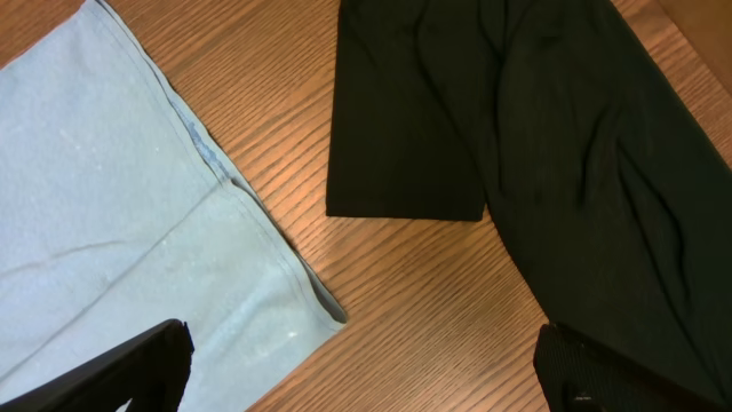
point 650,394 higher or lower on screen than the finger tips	lower
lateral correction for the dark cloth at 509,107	right
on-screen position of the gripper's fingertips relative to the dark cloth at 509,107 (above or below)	below
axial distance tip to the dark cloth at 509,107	25.6 cm
